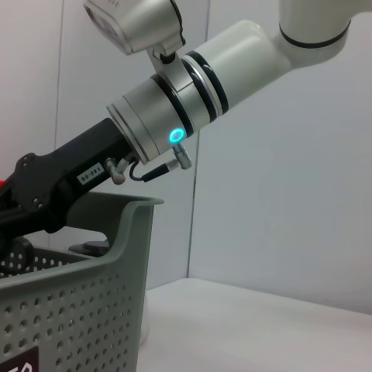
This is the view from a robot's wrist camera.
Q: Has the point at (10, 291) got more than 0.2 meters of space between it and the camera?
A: Yes.
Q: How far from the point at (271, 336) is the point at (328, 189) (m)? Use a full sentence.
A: The Euclidean distance from the point at (328, 189) to the point at (271, 336) measures 0.298 meters.
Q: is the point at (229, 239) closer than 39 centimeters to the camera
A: No.
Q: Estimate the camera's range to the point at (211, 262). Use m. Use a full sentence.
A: The point at (211, 262) is at a depth of 0.925 meters.
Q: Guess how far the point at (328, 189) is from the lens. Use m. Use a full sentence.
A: The camera sees the point at (328, 189) at a depth of 0.826 meters.
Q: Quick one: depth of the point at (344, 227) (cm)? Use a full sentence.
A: The point at (344, 227) appears at a camera distance of 81.7 centimeters.
